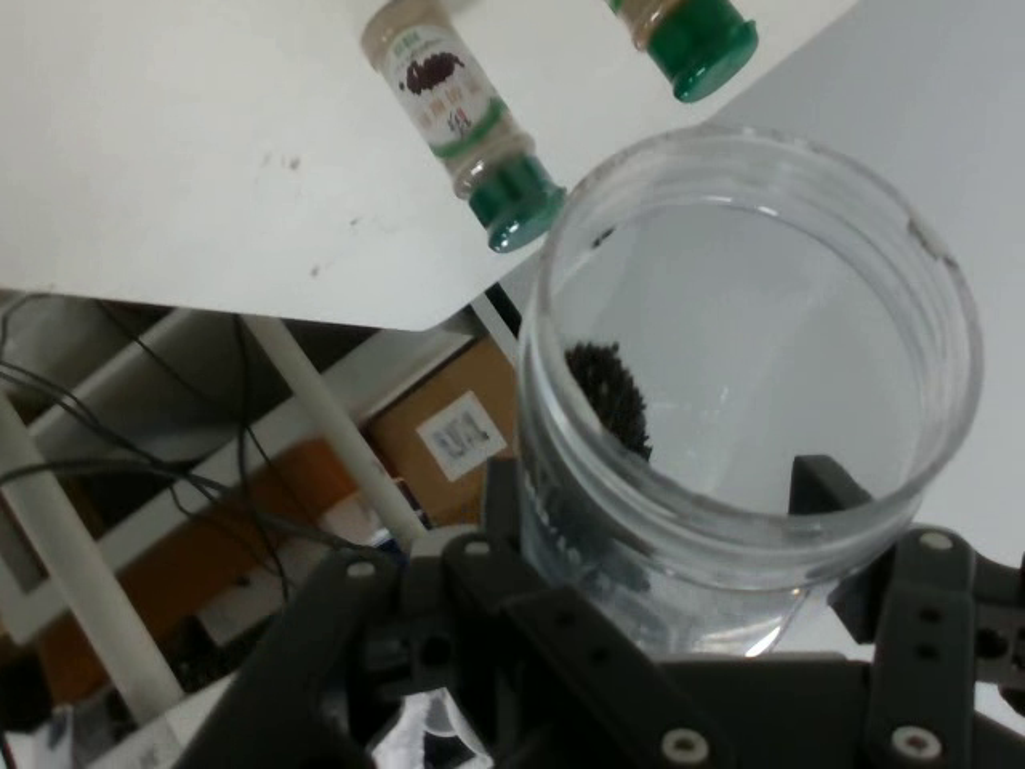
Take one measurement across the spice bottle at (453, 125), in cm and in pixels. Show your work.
Actual size ≈ 3.2 cm
Endpoints: (428, 142), (498, 97)
Size in the image = √((498 - 428)² + (142 - 97)²) = 83 px
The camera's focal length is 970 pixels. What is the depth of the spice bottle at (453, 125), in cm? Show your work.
Depth = focal length × actual size / size in the image = 970 × 3.2 / 83 = 37.4 cm
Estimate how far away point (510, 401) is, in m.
1.333
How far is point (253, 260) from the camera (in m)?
0.508
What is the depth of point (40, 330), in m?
1.389
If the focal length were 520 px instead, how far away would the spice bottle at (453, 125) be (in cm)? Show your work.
Depth = focal length × actual size / size in the image = 520 × 3.2 / 83 = 20.0 cm
